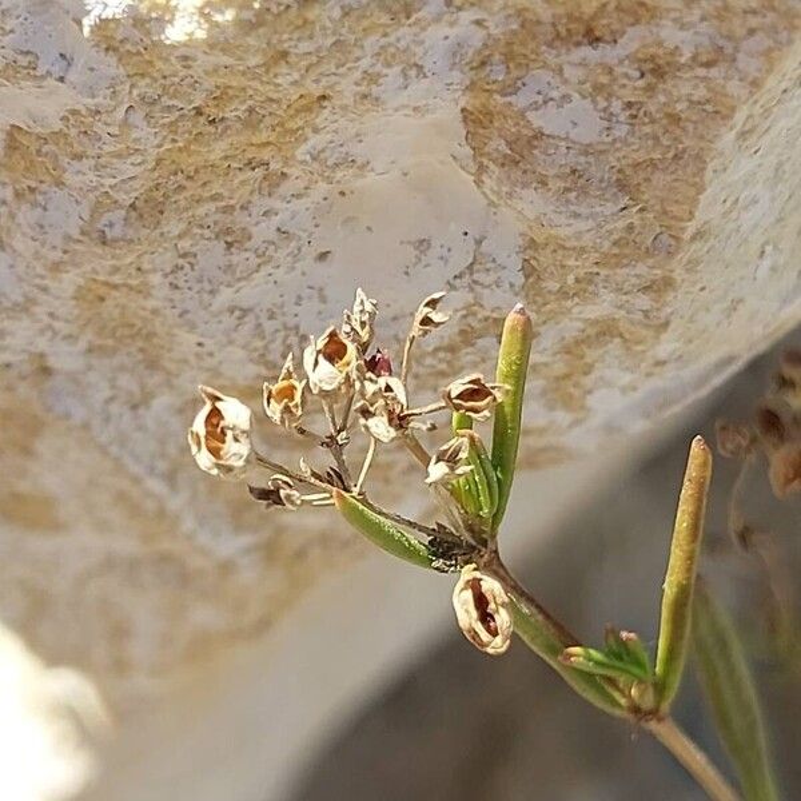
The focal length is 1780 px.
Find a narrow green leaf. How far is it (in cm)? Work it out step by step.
Position in the image: (682, 573)
Edges: (664, 712), (698, 437)
Apparent span = √((698 - 664)² + (712 - 437)²) = 277 px
Real span ≈ 1.4 cm
Distance = focal length · real span / apparent span = 1780 · 1.4 / 277 = 9.0 cm
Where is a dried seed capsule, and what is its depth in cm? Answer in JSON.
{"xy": [220, 435], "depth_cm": 8.0}
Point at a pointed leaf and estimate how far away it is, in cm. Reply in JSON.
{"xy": [553, 650], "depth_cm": 9.0}
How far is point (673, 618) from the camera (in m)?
0.090
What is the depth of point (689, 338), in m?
0.111
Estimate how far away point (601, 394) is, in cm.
11.7
